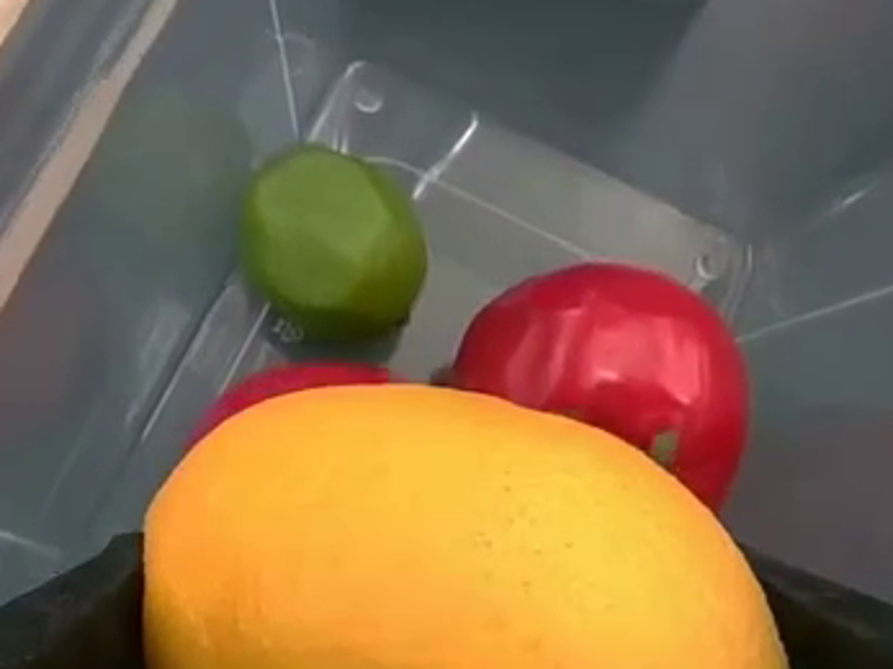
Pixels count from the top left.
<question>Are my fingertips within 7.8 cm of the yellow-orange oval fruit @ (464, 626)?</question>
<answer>Yes.</answer>
